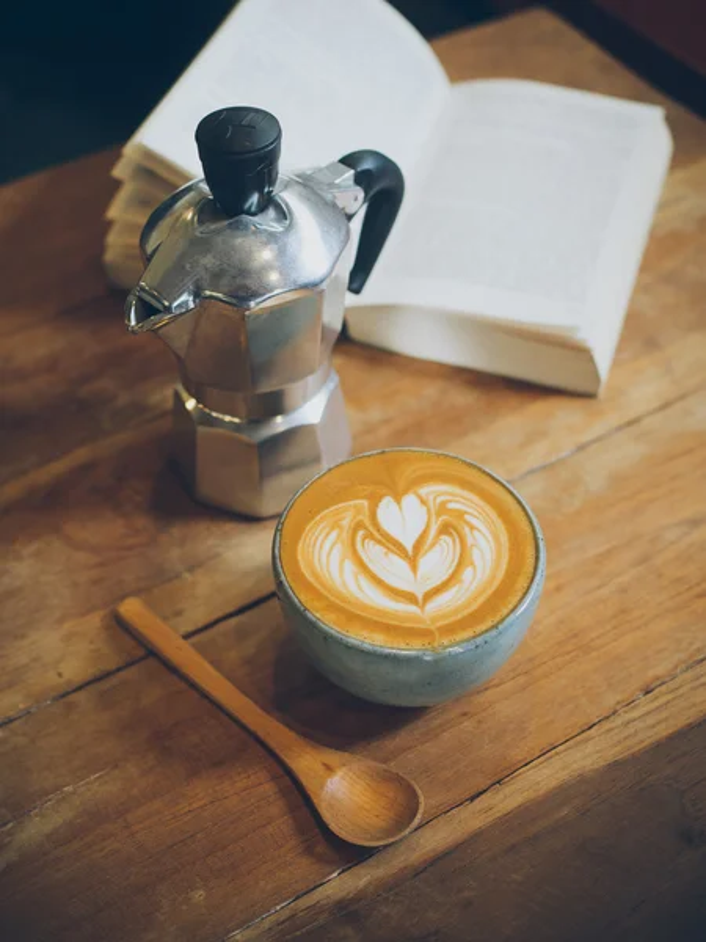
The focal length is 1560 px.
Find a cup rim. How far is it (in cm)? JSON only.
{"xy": [413, 650], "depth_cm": 53.8}
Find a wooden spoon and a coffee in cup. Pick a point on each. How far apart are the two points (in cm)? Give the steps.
Wooden spoon: at (317, 768), depth ~ 56.8 cm
Coffee in cup: at (407, 565), depth ~ 56.9 cm
Difference in the image plane ~ 8.0 cm
Depth difference = 56.9 - 56.8 = 0.1 cm
Straight-line distance = sqrt(difference in the image plane**2 + depth difference**2) = sqrt(8.0**2 + 0.1**2) = 8.0 cm
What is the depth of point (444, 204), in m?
0.762
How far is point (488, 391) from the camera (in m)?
0.714
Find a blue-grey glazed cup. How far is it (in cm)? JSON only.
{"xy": [407, 663], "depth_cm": 53.8}
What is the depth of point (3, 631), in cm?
62.5
